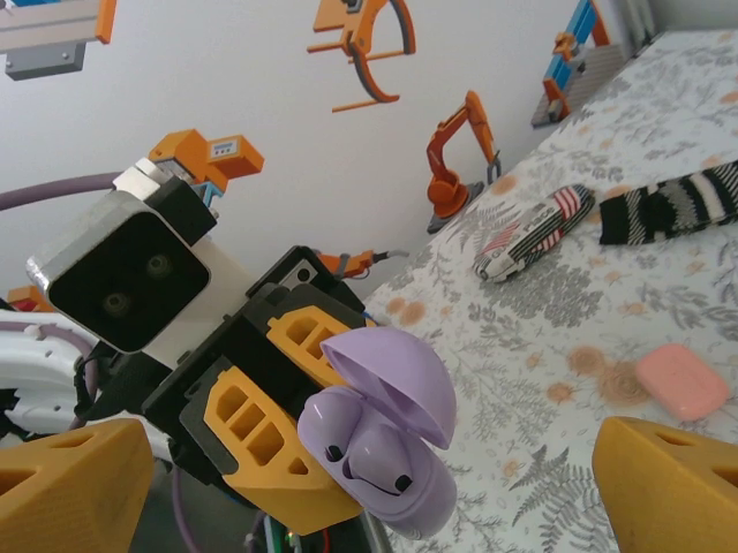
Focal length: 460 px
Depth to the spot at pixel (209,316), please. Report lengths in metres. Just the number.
0.194
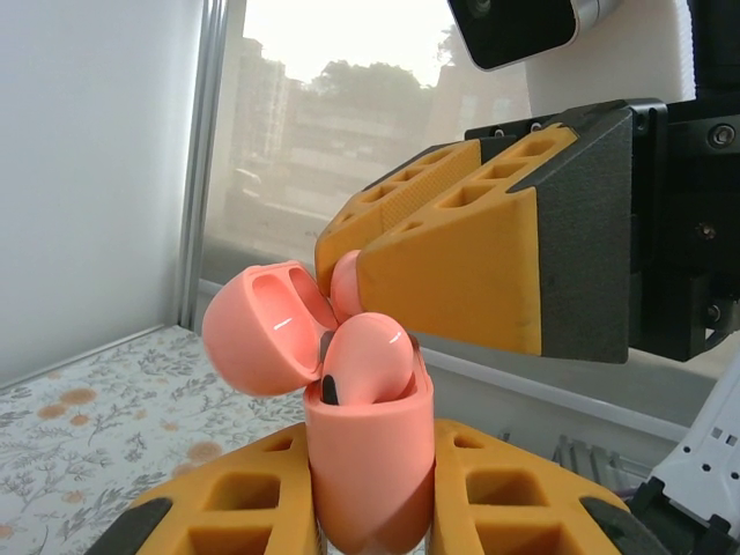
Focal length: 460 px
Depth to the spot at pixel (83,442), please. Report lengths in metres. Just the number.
0.523
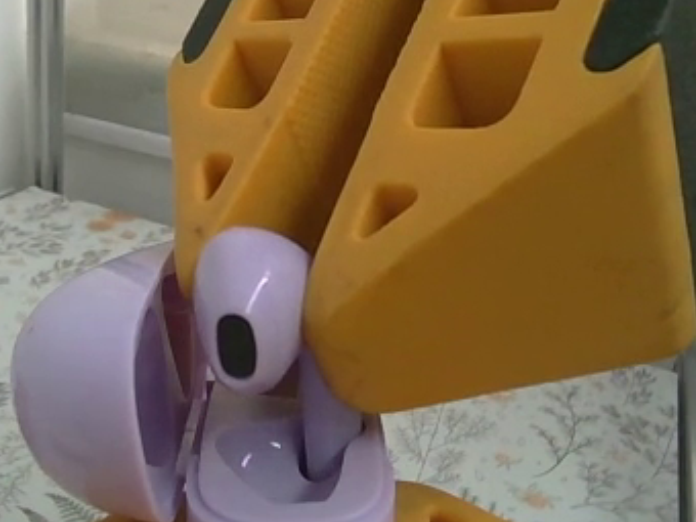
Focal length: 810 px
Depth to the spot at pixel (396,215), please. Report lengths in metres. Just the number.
0.077
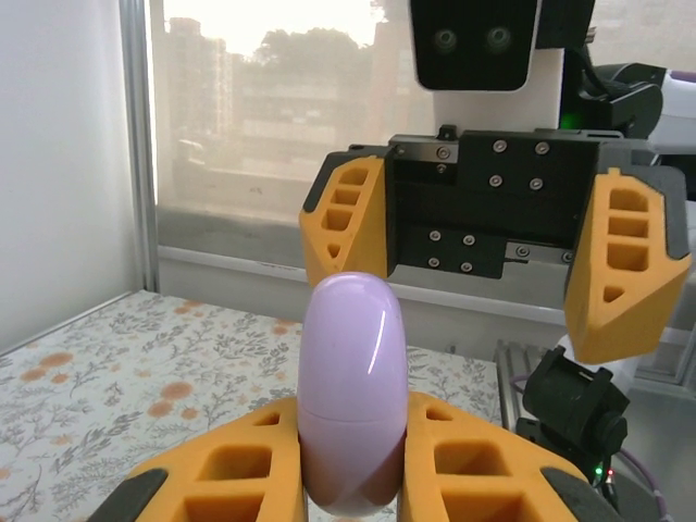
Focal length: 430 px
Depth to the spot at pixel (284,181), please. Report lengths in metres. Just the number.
0.854
